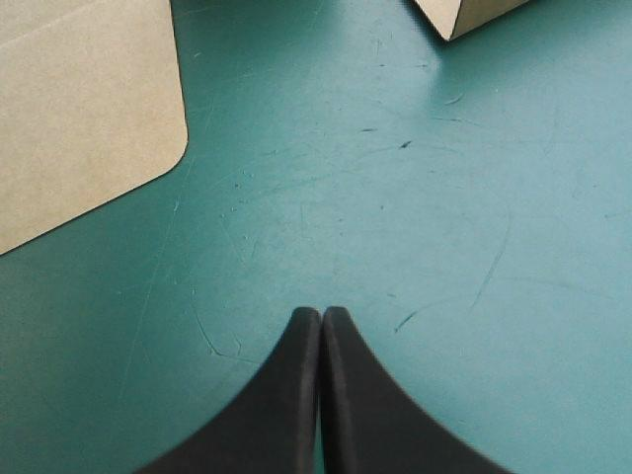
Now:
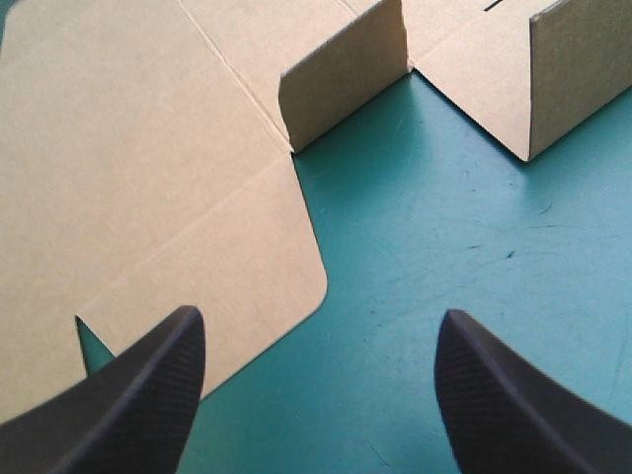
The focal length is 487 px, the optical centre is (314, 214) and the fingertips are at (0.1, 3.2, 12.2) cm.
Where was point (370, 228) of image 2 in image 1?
[253, 88]
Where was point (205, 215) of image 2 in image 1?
[35, 31]
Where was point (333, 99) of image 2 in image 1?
out of view
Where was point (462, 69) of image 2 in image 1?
out of view
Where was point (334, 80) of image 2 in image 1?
out of view
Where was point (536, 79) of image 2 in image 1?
out of view
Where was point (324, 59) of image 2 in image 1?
out of view
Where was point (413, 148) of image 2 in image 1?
[323, 1]
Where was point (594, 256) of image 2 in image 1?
[493, 160]
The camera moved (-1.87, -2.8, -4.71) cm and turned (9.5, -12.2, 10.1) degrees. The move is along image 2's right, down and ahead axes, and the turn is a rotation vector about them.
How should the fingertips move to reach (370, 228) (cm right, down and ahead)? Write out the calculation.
In image 1: (253, 88)
Lens distortion: small
Corrected for the turn = (253, 88) rotated by (-9.5, 12.2, -10.1) degrees = (344, 175)
Disparity in y = 175 - 228 = -53 px
Pixels from centre = 175 - 214 = -39 px
Depth = (focal length * move down - pixels from centre * move ahead) / disparity = (487 * (-2.8) - (-39) * (-4.71)) / (-53) = (-1363.6 - 183.69) / (-53) = -1547.29 / (-53) = 29.2 cm
Right of the camera = (x - centre x) * depth / focal length = (370 - 314) * 29.2 / 487 = 3.4 cm
Down from the camera = (y - centre y) * depth / focal length = (228 - 214) * 29.2 / 487 = 0.8 cm
From the fingertips = (right, down, depth) - fingertips = (3.4, 0.8, 29.2) - (0.1, 3.2, 12.2) = (3.3, -2.4, 17.0) cm
Is that point where the fingertips would close? no
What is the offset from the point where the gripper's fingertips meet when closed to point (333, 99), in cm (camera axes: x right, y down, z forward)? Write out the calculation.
In image 1: out of view, so can't triangulate
Depth by eye ~ 29.4 cm
Right of the camera = (x - centre x) * depth / focal length = (333 - 314) * 29.4 / 487 = 1.1 cm
Down from the camera = (y - centre y) * depth / focal length = (99 - 214) * 29.4 / 487 = -6.9 cm
From the fingertips = (right, down, depth) - fingertips = (1.1, -6.9, 29.4) - (0.1, 3.2, 12.2) = (1.0, -10.1, 17.2) cm
Is that point where the fingertips would close? no
